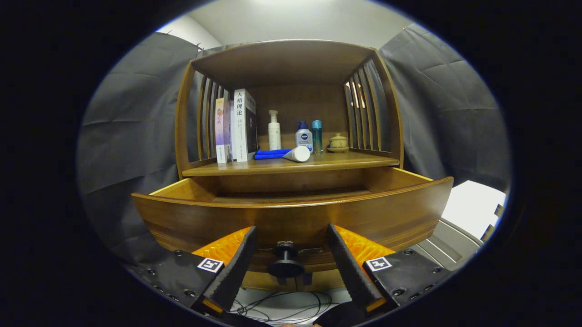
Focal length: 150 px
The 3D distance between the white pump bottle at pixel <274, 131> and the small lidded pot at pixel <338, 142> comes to 239 mm.
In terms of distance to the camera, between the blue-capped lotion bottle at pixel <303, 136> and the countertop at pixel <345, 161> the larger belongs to the blue-capped lotion bottle.
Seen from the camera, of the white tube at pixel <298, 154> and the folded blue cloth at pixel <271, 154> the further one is the folded blue cloth.
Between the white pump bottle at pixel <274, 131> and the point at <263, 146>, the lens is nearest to the white pump bottle at pixel <274, 131>.
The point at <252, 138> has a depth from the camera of 501 mm.
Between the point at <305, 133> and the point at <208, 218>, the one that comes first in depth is the point at <208, 218>.
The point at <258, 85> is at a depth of 543 mm.
